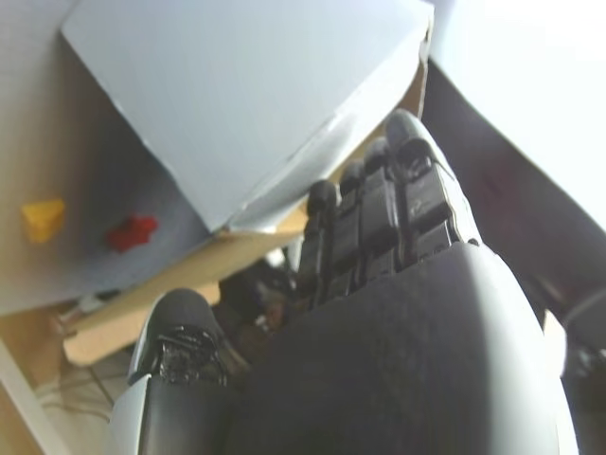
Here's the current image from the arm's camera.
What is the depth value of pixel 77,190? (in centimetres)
29.8 centimetres
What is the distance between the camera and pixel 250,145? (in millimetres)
148 millimetres
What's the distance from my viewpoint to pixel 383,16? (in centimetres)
13.5 centimetres
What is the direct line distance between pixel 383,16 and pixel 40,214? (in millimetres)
324 millimetres
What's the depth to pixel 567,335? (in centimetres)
42.7 centimetres
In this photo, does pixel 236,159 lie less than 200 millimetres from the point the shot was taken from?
Yes
